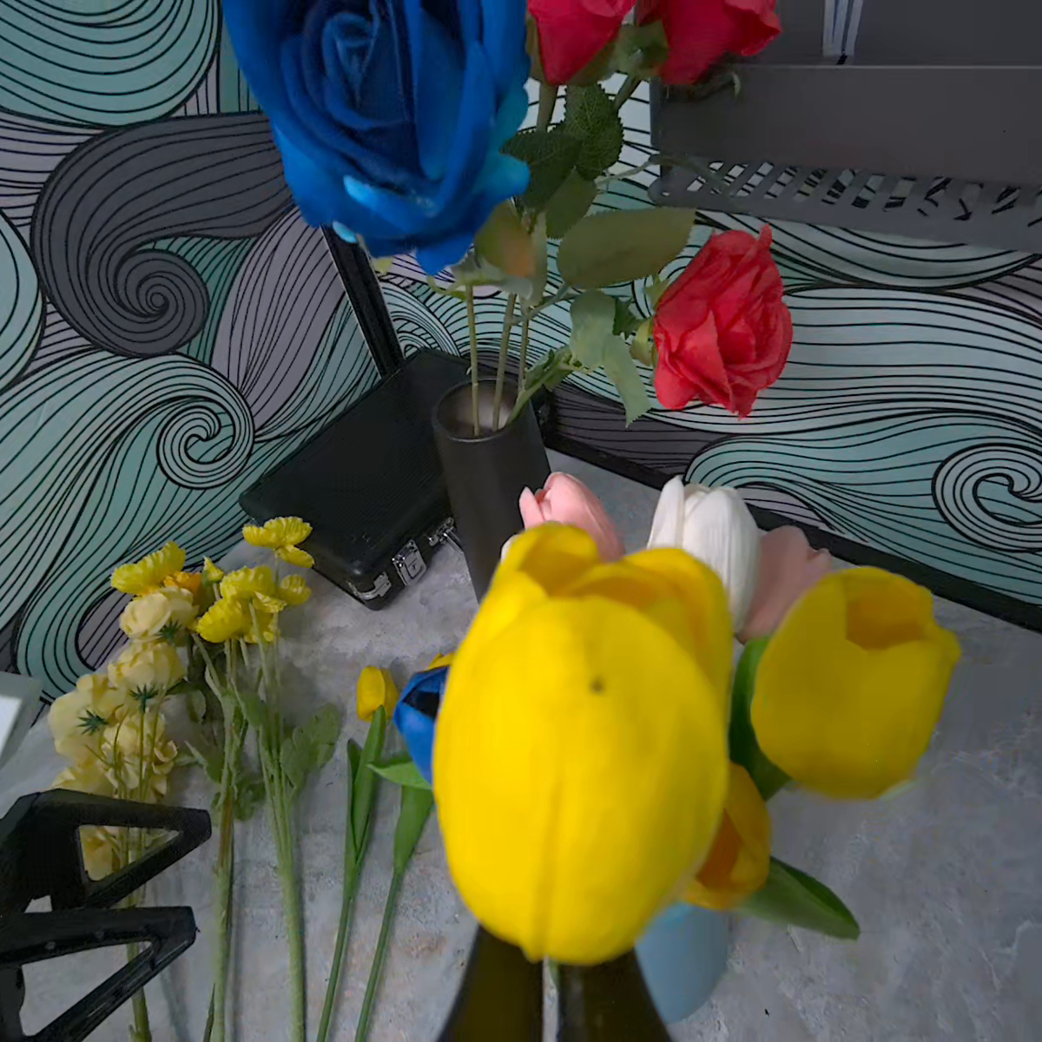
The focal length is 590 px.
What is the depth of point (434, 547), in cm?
62.1
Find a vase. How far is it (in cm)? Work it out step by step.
Position in the image: (496, 461)
Edge pixels: (448, 496), (549, 473)
Span in the image = sqrt((549 - 448)^2 + (496 - 473)^2) = 104 px
True span ≈ 7.9 cm
Depth = focal length * true span / span in the image = 590 * 7.9 / 104 = 44.8 cm
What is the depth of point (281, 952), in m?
0.41
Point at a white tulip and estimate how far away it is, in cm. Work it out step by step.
Position in the image: (704, 523)
Edge pixels: (663, 491), (756, 577)
Span in the image = sqrt((756 - 663)^2 + (577 - 491)^2) = 127 px
True span ≈ 3.7 cm
Depth = focal length * true span / span in the image = 590 * 3.7 / 127 = 17.2 cm
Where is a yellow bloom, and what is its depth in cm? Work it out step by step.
Position in the image: (860, 656)
Edge pixels: (810, 787), (894, 575)
Span in the image = sqrt((894 - 810)^2 + (787 - 575)^2) = 228 px
True span ≈ 4.2 cm
Depth = focal length * true span / span in the image = 590 * 4.2 / 228 = 10.9 cm
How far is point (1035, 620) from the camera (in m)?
0.51
